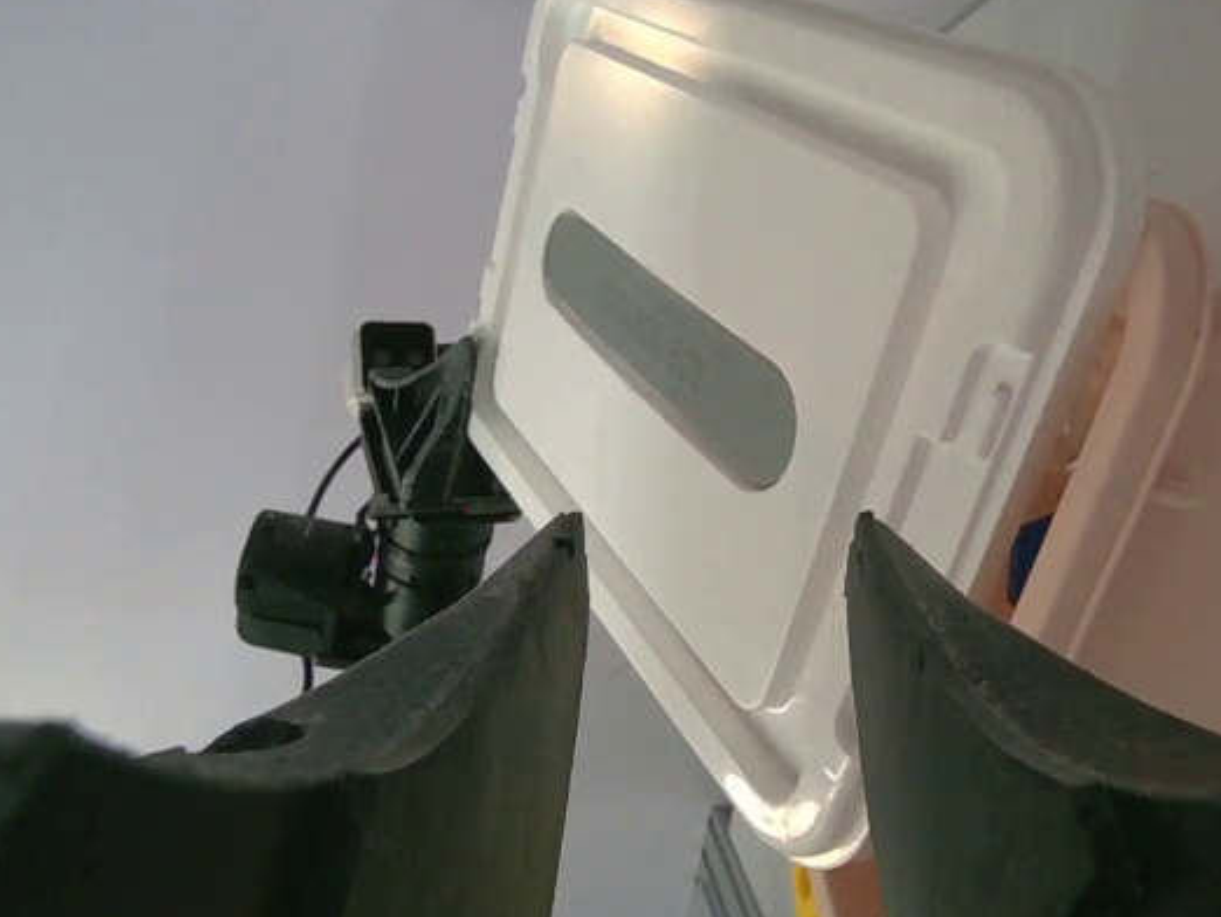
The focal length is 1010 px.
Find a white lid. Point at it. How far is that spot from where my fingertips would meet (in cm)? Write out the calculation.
Where the fingertips would meet: pixel (718, 534), depth ~ 14.9 cm
White lid: pixel (812, 249), depth ~ 25.5 cm
Ahead = object depth - fingertip depth = 25.5 - 14.9 = 10.6 cm
Right of the fingertips ~ 2.3 cm
Down from the fingertips ~ -6.0 cm
Distance = sqrt(ahead**2 + right**2 + down**2) = sqrt(10.6**2 + 2.3**2 + (-6.0)**2) = 12.4 cm
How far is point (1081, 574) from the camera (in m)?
0.206
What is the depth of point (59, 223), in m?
0.832
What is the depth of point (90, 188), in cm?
83.4
